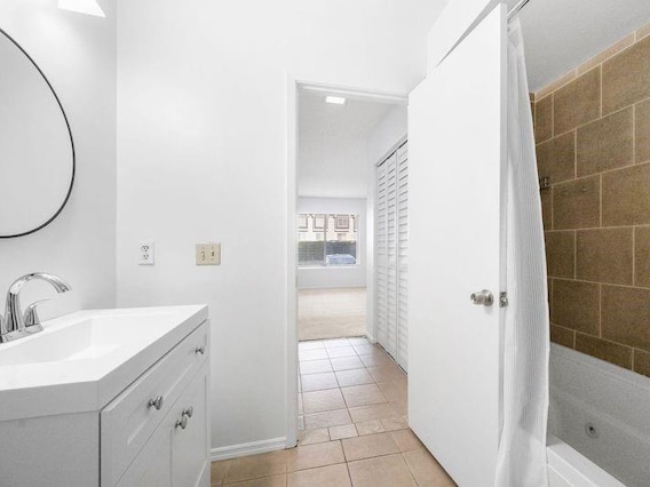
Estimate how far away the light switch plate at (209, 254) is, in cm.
152.3
